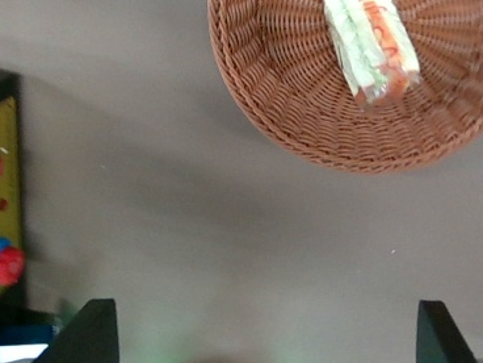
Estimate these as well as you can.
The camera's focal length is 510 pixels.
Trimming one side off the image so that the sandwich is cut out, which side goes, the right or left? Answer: right
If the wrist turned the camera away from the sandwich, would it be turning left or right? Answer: left
